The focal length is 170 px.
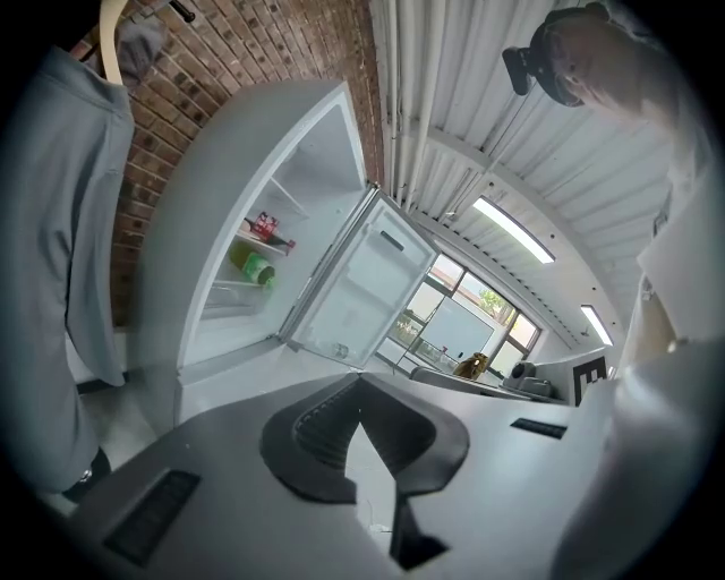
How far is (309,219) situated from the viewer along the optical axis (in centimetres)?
71.6

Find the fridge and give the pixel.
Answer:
(254, 244)

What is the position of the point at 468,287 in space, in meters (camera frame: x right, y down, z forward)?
(2.265, -0.072, 3.276)

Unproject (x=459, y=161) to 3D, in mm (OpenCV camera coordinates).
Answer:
(1087, -1434, 1477)

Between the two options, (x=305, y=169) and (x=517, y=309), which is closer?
(x=305, y=169)

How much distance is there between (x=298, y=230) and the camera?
72.1 cm

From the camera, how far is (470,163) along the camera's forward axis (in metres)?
1.349

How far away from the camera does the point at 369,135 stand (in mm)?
1298

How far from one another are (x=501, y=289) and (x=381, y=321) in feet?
12.104

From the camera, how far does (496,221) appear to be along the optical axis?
5.299 feet

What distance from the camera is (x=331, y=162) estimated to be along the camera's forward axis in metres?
0.571

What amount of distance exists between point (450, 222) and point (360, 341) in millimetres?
3029

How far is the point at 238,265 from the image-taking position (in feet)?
2.137

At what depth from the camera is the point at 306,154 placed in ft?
1.897

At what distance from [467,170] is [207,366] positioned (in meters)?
2.717

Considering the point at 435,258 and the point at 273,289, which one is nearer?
the point at 273,289

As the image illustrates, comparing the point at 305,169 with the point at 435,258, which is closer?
the point at 305,169

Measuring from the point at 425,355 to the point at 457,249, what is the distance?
2160 mm
